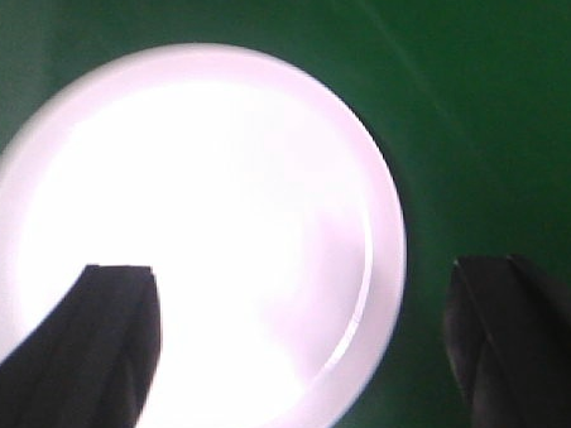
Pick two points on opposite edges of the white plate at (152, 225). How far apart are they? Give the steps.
Real span ~ 19.9 cm
Edges: (16, 139), (375, 367)
Span in pixels = sqrt((375 - 16)**2 + (367 - 139)**2) = 425 px
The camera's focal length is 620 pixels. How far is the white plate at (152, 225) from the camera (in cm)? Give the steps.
Depth = focal length * real span / span in pixels = 620 * 19.9 / 425 = 29.0 cm
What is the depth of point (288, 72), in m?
0.288
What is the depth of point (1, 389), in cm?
7.9
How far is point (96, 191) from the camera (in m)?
0.294
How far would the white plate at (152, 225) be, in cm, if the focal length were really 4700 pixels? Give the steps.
Depth = focal length * real span / span in pixels = 4700 * 19.9 / 425 = 220.1 cm
